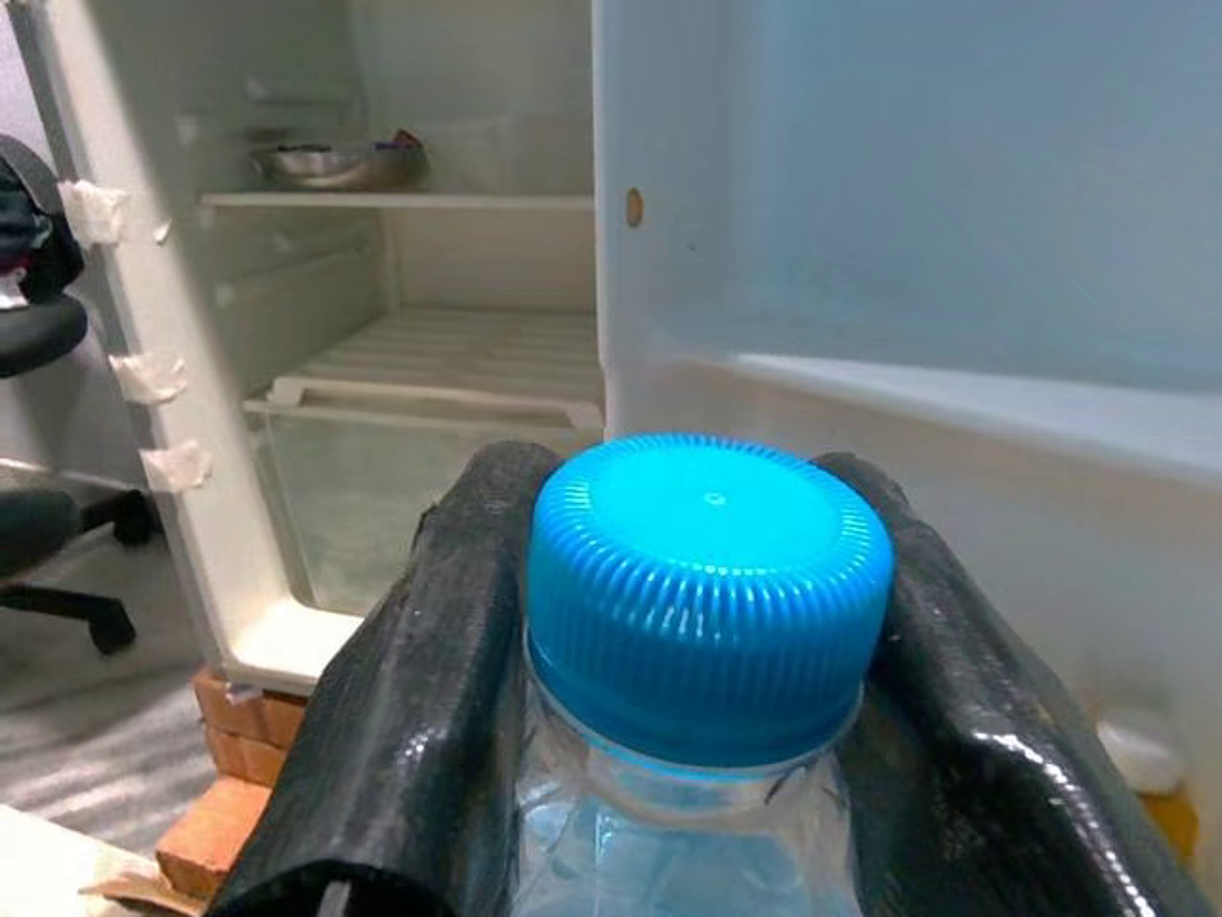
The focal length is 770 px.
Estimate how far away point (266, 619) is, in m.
0.756
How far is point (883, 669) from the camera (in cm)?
6.7
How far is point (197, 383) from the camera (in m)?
0.641
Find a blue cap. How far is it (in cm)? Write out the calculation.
Location: (711, 574)
Edge pixels: (528, 569), (877, 633)
Apparent size = √((877 − 528)² + (633 − 569)²) = 355 px
Actual size ≈ 3.0 cm
Distance = focal length × actual size ÷ apparent size = 770 × 3.0 ÷ 355 = 6.5 cm
